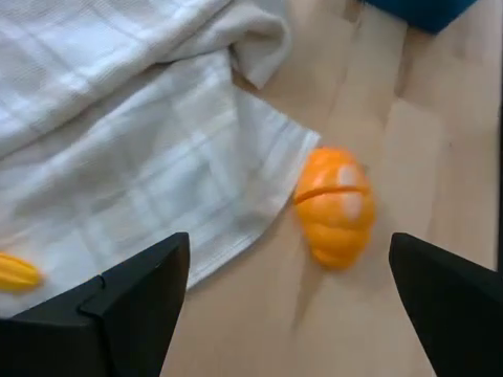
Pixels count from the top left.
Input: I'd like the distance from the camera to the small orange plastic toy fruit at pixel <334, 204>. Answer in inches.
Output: 7.2 in
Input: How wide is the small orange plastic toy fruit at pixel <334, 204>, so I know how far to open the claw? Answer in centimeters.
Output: 4.2 cm
